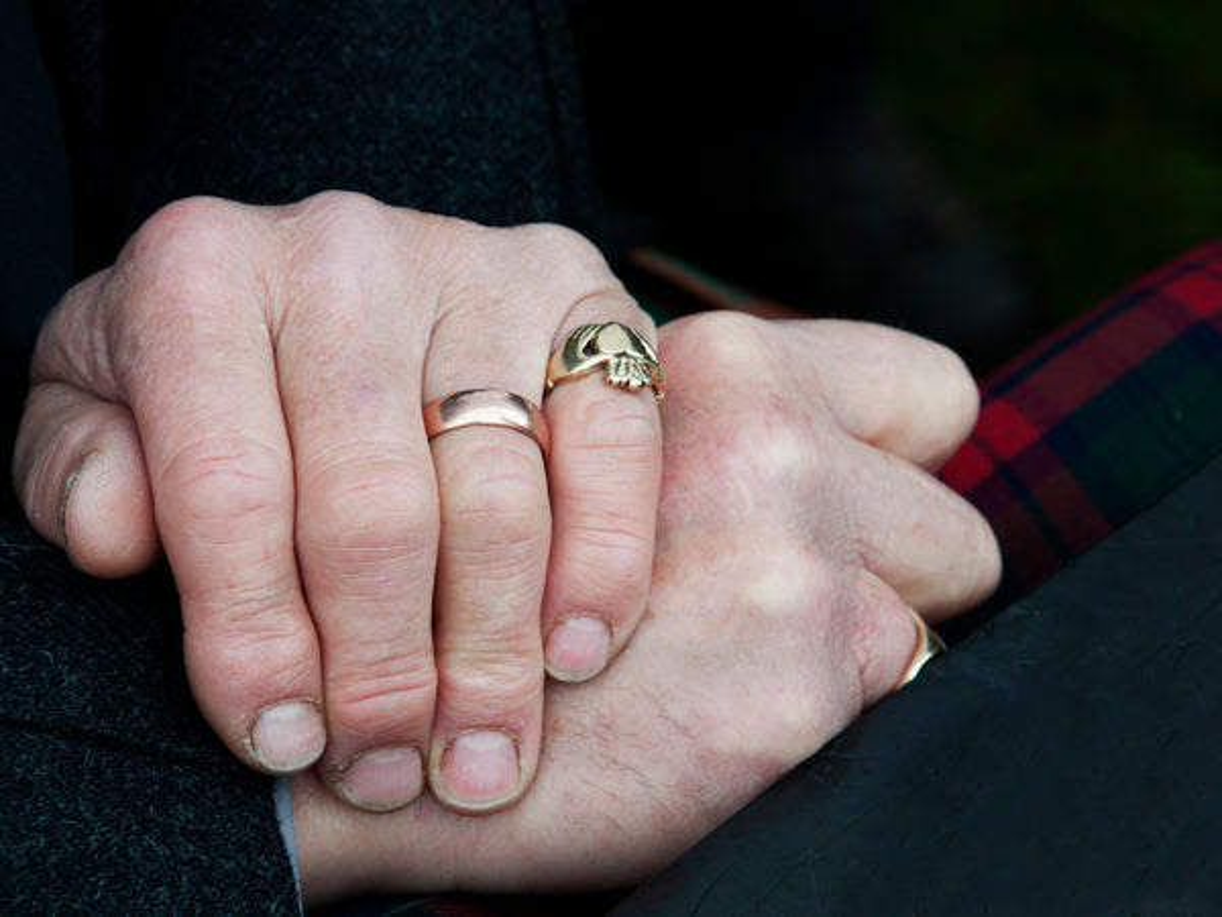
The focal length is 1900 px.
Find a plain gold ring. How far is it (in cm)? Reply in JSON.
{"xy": [485, 414], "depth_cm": 32.3}
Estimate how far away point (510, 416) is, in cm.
32.5
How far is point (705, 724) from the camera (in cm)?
35.2
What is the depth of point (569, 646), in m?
0.34
